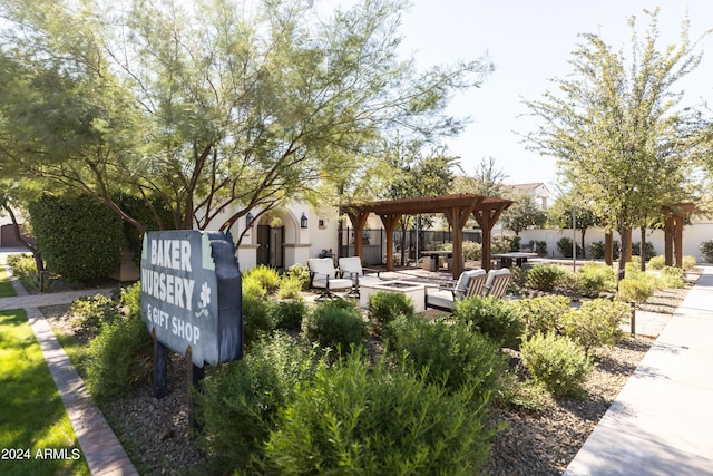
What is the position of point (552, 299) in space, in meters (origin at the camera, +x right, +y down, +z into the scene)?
(2.86, 0.90, 5.64)

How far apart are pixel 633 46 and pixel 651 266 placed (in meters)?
12.2

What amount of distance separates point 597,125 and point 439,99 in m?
5.44

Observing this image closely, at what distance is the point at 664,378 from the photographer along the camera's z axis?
426 centimetres

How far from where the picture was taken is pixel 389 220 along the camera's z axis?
15.5 metres

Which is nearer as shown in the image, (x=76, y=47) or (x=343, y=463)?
(x=343, y=463)

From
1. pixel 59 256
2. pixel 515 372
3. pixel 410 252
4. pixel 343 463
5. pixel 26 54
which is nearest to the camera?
pixel 343 463

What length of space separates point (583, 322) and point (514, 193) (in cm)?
2526

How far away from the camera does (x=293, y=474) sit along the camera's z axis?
1.72 m

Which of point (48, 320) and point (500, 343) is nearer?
point (500, 343)

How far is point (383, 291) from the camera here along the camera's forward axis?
6.62 metres

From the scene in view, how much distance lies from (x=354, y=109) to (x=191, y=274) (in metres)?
3.20

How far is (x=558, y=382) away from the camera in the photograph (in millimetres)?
3734

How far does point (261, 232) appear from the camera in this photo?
15938mm

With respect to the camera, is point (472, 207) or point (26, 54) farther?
point (472, 207)

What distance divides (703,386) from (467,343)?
113 inches

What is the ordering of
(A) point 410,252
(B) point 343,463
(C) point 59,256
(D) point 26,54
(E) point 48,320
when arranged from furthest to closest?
(A) point 410,252 → (C) point 59,256 → (E) point 48,320 → (D) point 26,54 → (B) point 343,463

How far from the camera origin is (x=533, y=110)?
973cm

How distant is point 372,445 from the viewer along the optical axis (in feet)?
5.66

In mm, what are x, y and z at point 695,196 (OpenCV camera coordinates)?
(10549, -1282, 12000)

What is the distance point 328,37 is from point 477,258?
57.3 ft

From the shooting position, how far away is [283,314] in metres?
5.95

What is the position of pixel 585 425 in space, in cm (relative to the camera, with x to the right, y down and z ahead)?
(193, 158, 325)
